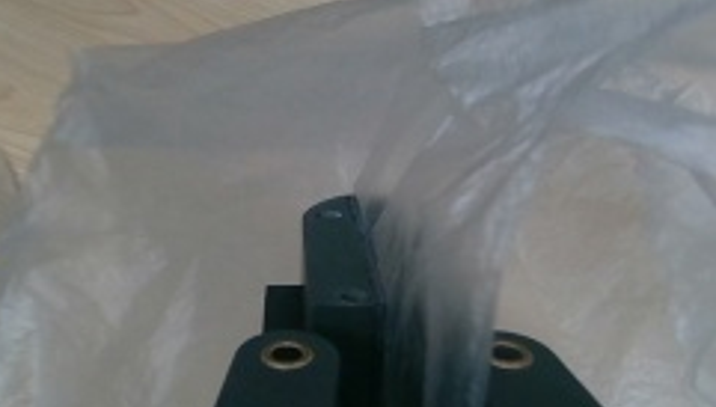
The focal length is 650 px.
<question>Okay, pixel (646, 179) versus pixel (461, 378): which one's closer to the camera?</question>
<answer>Pixel (461, 378)</answer>
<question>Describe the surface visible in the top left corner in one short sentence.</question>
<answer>It is a light, wood-grained surface.</answer>
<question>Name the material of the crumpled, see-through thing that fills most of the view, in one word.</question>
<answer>Plastic</answer>
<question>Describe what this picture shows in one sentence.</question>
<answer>A dark gripper with brass-colored rings is up against a crumpled, translucent plastic sheet or bag spread over a light wooden surface.</answer>
